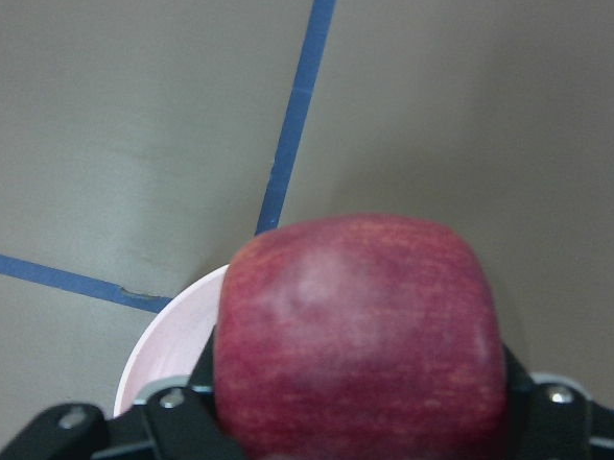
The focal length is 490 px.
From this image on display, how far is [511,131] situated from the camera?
0.762 feet

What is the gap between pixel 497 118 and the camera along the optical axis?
0.231 metres

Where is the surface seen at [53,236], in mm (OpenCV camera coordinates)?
(-126, 3, 244)

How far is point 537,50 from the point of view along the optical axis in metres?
0.225

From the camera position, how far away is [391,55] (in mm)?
226

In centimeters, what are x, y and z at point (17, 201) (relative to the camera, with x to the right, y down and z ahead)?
(-14.2, -1.4, 24.1)

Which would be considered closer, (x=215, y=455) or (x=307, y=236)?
(x=215, y=455)

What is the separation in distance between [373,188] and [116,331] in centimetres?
15.0

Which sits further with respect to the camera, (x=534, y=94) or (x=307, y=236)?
(x=534, y=94)

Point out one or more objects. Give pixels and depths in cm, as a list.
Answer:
- apple (359, 346): 10.6 cm

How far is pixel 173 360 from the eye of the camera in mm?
235

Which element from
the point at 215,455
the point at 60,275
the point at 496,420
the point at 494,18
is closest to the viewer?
the point at 215,455

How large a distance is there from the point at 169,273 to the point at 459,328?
0.172 m

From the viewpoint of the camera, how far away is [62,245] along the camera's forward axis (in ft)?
0.804

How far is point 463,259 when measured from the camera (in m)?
0.123

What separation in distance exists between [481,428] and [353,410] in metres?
0.030

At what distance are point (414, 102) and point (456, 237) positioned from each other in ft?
0.387

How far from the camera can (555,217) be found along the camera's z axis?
240mm
